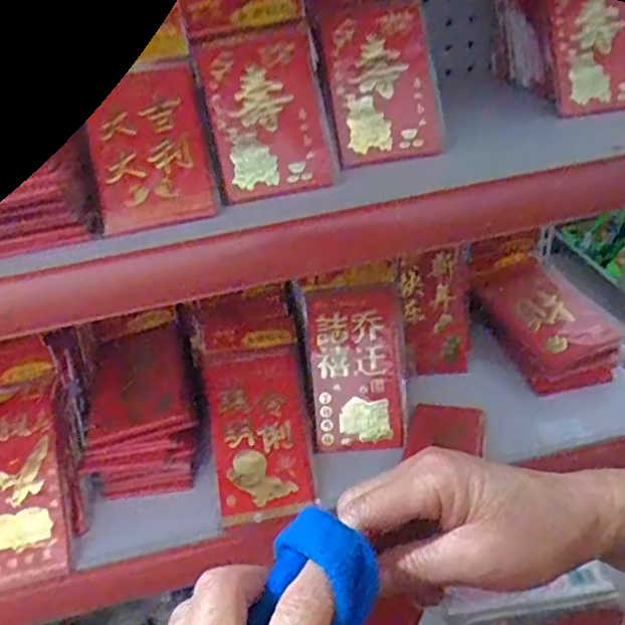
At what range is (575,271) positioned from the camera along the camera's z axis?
236.0 cm

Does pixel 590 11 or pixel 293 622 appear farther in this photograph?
pixel 590 11

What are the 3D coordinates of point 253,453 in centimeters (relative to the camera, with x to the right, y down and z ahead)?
(-5.7, 13.6, 60.8)

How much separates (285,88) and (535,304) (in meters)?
0.412

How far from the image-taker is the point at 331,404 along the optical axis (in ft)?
2.117

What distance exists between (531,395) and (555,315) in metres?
0.096

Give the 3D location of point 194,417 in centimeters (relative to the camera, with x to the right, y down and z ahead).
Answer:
(-11.7, 10.4, 62.3)

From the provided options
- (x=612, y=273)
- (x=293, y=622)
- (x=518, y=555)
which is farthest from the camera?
(x=612, y=273)

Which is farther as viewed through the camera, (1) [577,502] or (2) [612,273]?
(2) [612,273]

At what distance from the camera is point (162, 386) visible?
0.626m

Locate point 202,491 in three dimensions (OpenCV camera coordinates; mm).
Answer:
(-105, 171, 598)

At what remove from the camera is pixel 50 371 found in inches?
24.71

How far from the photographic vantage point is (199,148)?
44.9 cm

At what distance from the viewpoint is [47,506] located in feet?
1.899

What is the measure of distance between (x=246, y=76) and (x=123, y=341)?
29.8cm

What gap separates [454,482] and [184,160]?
0.936ft

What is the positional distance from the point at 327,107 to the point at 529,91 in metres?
0.261

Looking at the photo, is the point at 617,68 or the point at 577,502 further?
the point at 617,68

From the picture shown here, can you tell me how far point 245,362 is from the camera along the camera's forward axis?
659 mm

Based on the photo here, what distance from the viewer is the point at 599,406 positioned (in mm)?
686

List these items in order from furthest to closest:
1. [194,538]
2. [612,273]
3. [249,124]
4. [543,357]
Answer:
[612,273]
[543,357]
[194,538]
[249,124]

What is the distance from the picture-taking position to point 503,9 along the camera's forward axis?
0.598 metres

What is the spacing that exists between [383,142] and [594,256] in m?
1.899
